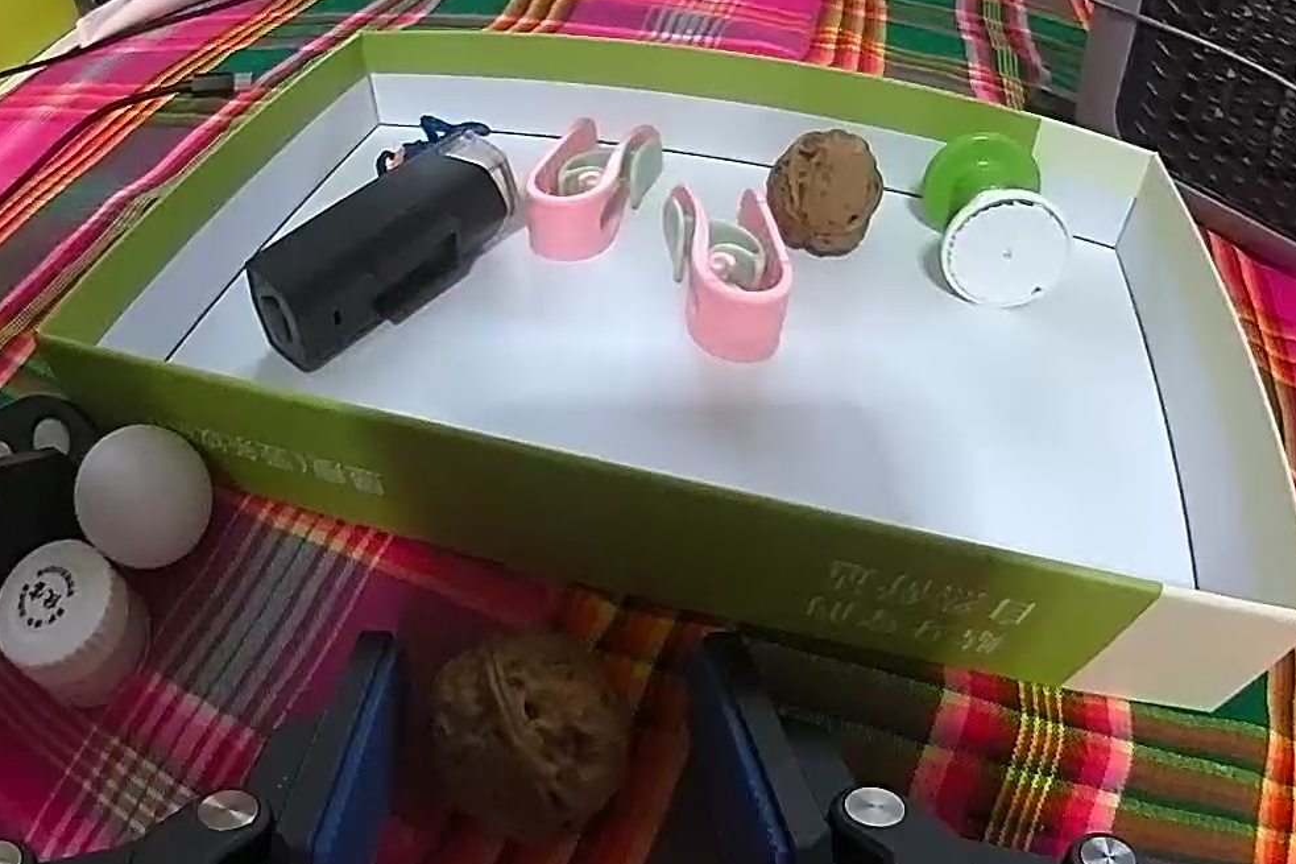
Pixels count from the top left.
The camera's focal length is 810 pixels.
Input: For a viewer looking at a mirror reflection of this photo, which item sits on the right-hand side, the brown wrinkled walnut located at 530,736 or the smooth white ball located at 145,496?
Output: The smooth white ball
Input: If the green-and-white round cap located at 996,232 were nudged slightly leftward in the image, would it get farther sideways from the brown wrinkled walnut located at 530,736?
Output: No
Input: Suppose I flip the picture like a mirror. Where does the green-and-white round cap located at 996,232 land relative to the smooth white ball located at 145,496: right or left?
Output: Left
